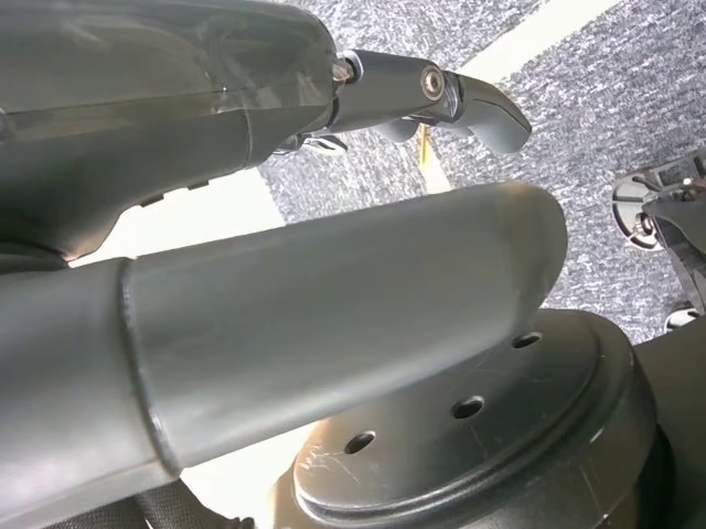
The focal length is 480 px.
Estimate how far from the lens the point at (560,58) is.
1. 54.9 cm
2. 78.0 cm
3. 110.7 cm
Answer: 1
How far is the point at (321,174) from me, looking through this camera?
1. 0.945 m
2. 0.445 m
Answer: 1
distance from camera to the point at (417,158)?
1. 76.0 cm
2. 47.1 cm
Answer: 1
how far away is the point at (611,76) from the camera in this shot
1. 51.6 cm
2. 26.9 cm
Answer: 1
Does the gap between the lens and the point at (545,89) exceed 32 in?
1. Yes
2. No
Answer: 2
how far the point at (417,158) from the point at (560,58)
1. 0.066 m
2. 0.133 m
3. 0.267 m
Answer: 3
